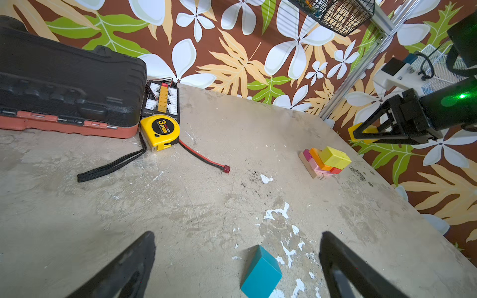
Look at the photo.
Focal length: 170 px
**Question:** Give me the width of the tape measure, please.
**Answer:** 5 cm

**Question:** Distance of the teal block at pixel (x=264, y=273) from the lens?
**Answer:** 19 cm

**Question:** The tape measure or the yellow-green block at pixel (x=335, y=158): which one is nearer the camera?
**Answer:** The tape measure

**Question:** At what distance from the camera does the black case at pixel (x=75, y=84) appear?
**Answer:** 22 cm

